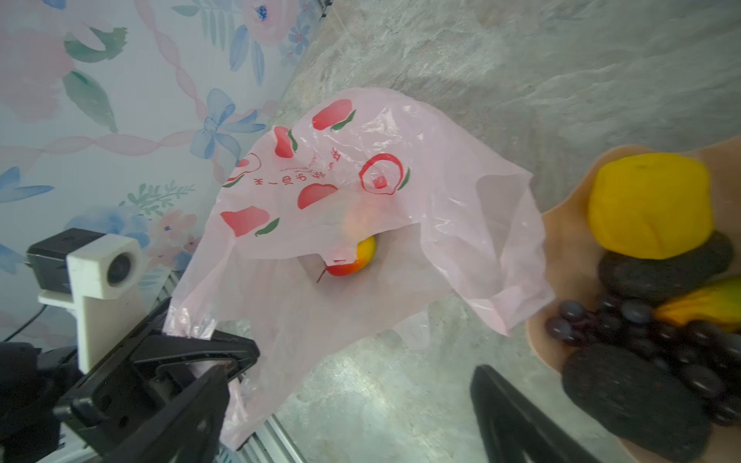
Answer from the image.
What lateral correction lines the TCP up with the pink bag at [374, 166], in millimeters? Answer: Should be 22 millimeters to the right.
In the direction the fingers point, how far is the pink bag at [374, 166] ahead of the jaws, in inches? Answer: 10.3 inches in the pointing direction.
